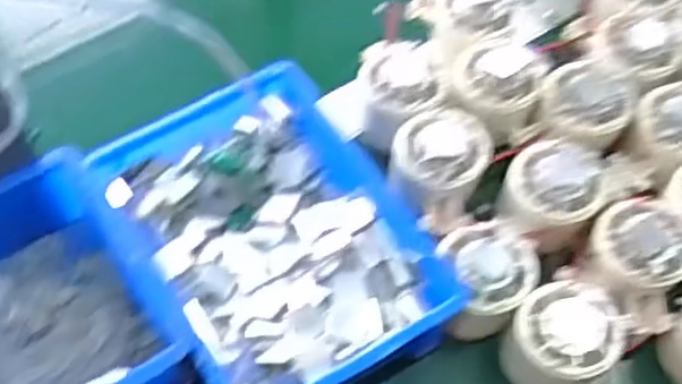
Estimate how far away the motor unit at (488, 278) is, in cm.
46.2
